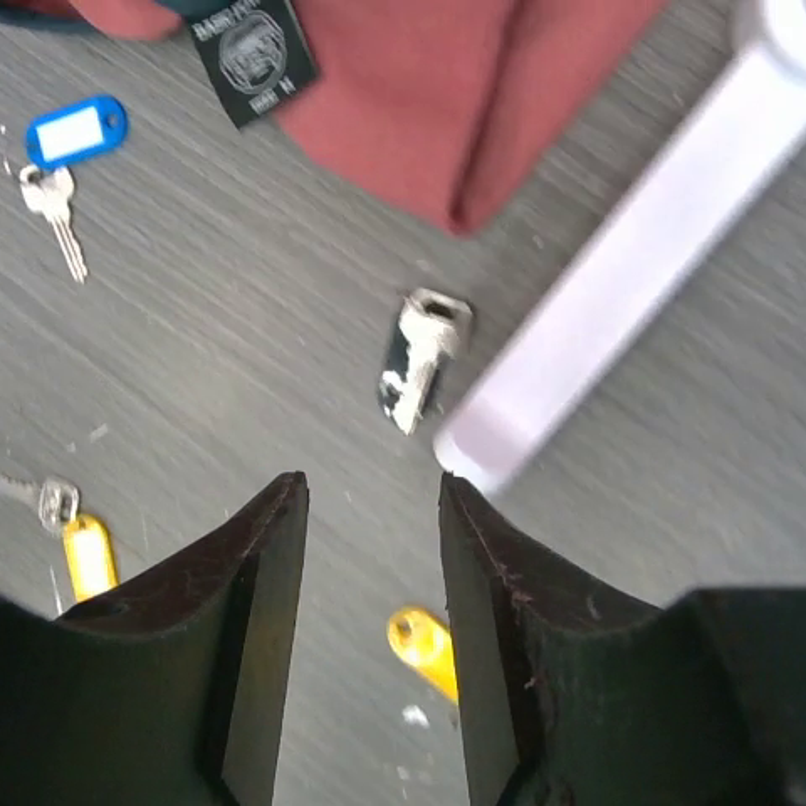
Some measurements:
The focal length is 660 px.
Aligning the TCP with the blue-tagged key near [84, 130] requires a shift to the left.
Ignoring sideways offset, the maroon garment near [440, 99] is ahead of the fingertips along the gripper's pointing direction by 130 mm.
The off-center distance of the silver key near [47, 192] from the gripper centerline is 141 mm left.
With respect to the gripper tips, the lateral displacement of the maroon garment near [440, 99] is 22 mm right.
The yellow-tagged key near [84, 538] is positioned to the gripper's left.
